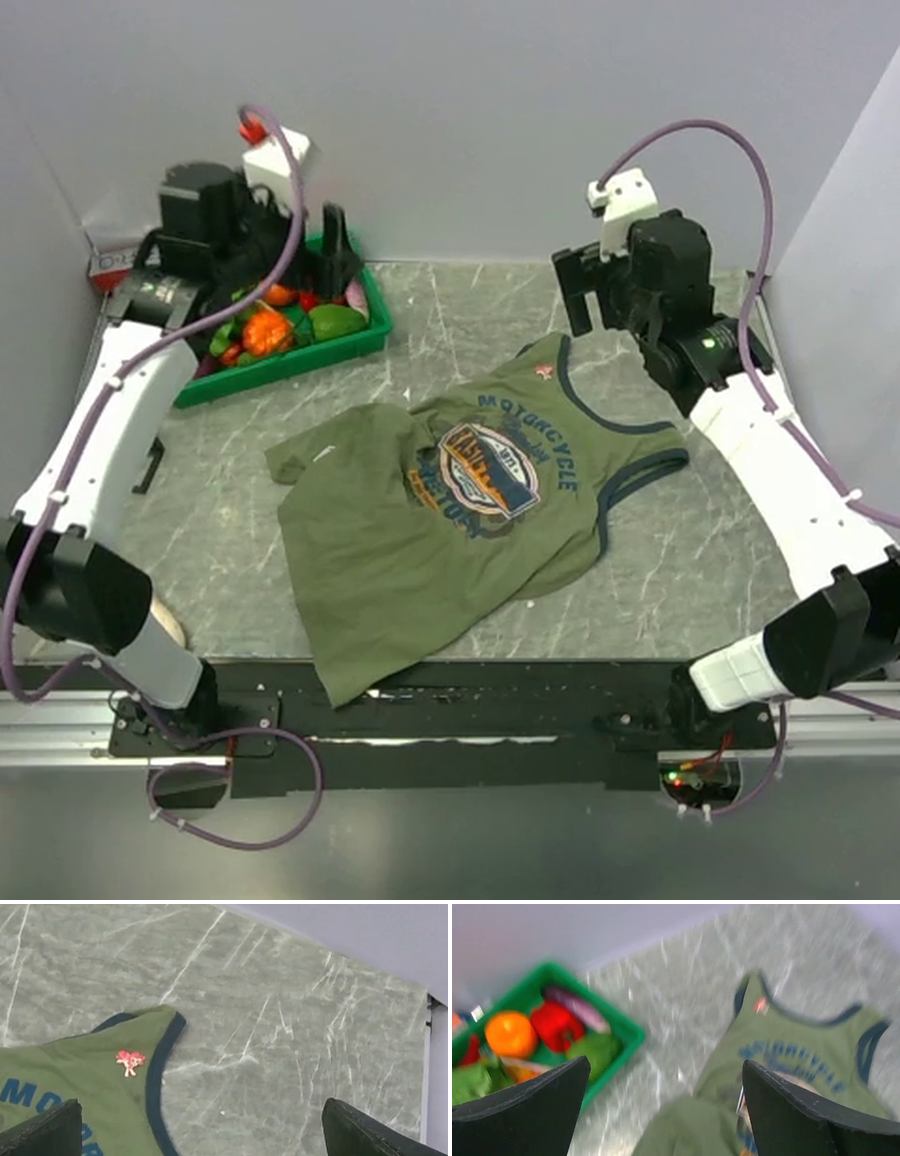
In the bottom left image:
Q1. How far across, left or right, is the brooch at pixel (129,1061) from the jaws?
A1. Left 9.5cm.

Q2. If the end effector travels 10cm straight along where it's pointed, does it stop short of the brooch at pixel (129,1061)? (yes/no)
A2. Yes.

